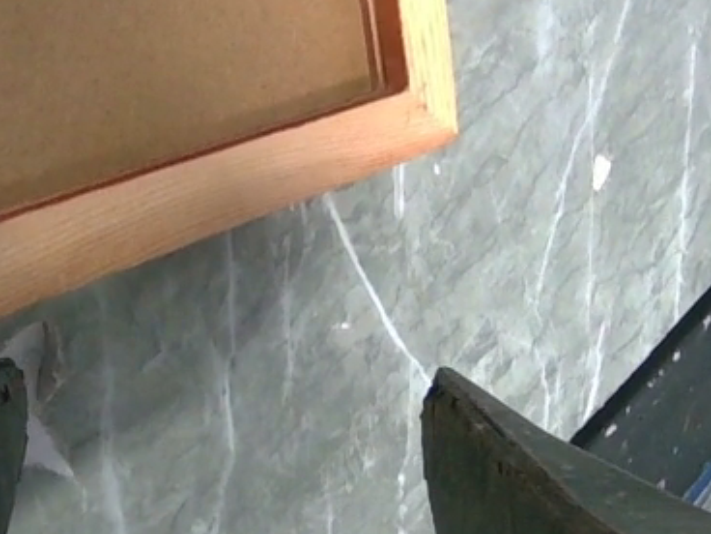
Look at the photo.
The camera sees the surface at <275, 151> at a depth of 155 mm.
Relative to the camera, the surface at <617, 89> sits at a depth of 254 mm.
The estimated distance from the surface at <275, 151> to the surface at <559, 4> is 112 mm.
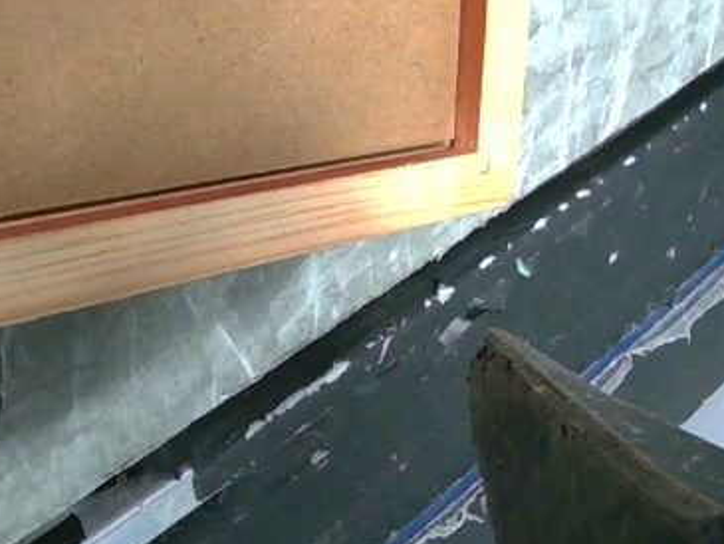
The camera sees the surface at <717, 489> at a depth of 84 mm.
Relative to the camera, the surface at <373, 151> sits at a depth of 180 mm.
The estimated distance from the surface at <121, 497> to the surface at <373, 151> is 89 mm.
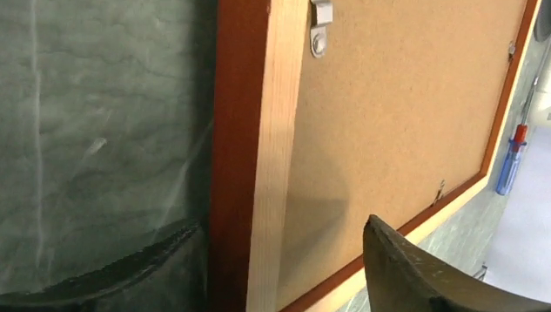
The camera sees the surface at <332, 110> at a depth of 149 mm.
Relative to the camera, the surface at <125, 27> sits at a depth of 108 mm.
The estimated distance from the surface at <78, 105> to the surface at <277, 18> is 58 mm.
